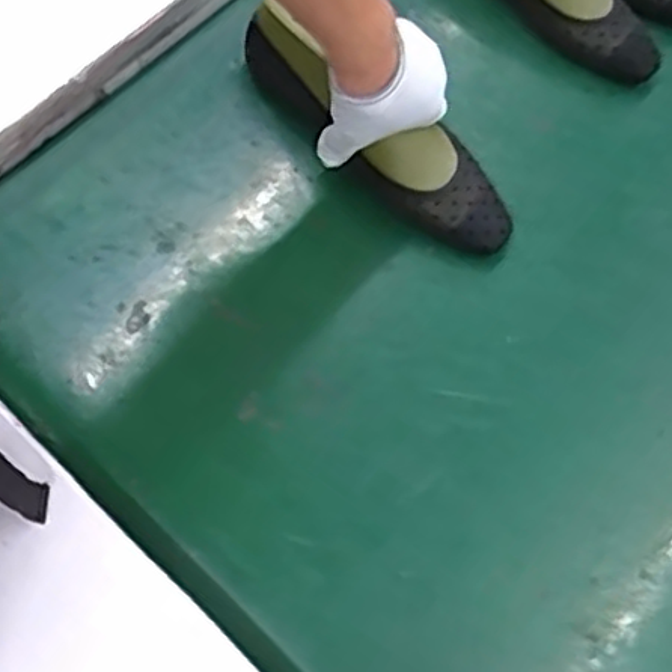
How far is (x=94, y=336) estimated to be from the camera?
0.687m

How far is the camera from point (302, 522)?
646mm

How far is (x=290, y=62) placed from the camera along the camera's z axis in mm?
744

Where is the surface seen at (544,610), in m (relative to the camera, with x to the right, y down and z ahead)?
(0.145, 0.190, 0.658)

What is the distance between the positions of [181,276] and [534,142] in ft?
1.166

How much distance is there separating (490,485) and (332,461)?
0.120 meters

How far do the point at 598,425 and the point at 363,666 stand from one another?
0.254 m

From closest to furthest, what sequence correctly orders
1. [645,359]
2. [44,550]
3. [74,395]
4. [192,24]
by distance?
[44,550] → [74,395] → [645,359] → [192,24]

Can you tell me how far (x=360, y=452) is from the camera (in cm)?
67.7

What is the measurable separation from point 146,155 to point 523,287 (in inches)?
13.59

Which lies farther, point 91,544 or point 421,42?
point 421,42

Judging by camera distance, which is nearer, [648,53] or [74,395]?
[74,395]

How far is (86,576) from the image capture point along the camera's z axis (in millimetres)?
586

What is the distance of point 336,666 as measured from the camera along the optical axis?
0.638 m

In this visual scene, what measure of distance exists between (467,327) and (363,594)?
8.88 inches

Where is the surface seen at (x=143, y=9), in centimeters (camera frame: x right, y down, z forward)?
(-15.3, -26.1, 66.9)

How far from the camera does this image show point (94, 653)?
22.56 inches

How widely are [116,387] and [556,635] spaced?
361 mm

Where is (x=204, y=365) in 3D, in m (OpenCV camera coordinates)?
(-0.103, 0.022, 0.688)

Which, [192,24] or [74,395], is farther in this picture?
[192,24]

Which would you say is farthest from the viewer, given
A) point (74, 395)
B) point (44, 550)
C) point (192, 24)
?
point (192, 24)

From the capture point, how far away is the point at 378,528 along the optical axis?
2.151ft

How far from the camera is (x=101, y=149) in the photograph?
0.752 metres
